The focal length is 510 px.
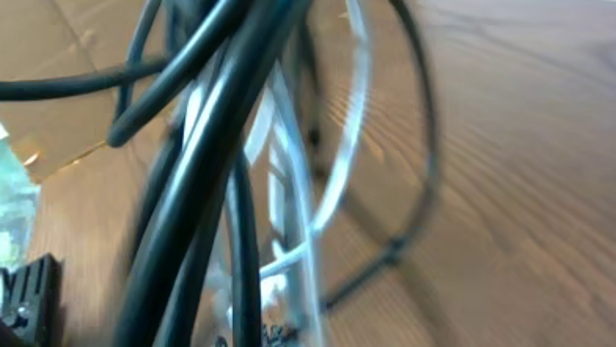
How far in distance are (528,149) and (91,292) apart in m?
0.46

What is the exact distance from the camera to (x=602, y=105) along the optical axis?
0.49 metres

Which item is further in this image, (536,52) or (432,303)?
(536,52)

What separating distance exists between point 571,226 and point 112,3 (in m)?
0.77

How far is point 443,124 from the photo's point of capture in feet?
1.85

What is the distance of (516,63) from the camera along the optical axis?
61.8 centimetres

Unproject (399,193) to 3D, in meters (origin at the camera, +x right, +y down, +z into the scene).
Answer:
(0.083, 0.020, 0.489)

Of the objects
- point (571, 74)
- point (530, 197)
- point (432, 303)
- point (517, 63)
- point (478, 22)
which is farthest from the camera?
point (478, 22)

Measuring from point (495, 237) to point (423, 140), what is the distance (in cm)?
17.2

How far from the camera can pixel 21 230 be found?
0.93m

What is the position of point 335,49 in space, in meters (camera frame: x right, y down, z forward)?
(0.042, -0.207, 0.884)

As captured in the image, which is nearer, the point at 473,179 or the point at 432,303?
the point at 432,303

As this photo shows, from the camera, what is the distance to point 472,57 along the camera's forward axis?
26.34 inches

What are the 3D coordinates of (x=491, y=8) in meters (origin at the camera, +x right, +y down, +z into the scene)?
(0.253, -0.231, 0.777)

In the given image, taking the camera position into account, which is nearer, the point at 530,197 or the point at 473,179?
the point at 530,197

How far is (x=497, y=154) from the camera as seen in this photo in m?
0.49

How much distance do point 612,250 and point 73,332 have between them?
46.4 centimetres

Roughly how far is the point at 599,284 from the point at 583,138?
16.6cm

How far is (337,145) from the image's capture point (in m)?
0.61

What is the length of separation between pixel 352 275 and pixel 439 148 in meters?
0.18

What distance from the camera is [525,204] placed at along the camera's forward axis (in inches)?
16.63

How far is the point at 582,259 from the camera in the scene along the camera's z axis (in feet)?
1.18

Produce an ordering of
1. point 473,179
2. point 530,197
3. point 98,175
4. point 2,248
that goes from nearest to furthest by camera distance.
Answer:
point 530,197 → point 473,179 → point 98,175 → point 2,248
